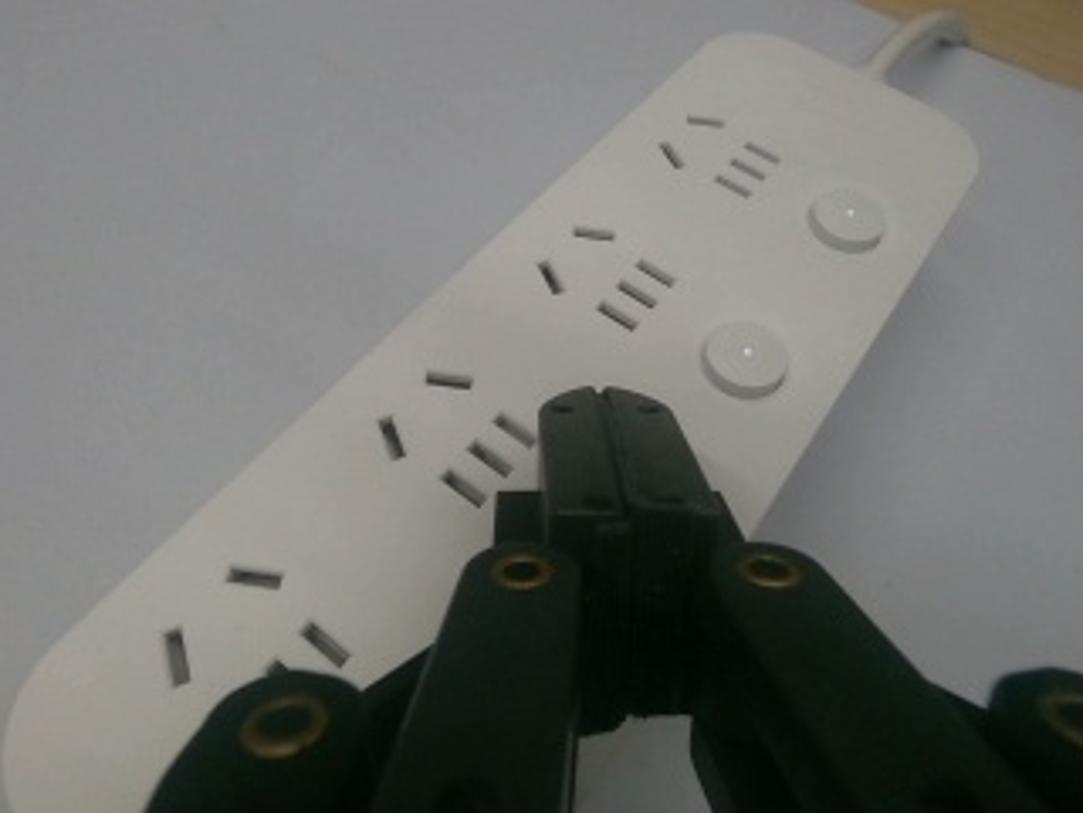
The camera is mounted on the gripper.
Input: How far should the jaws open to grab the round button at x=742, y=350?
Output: Approximately 1.4 cm
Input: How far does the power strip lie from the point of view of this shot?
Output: Approximately 13.6 cm
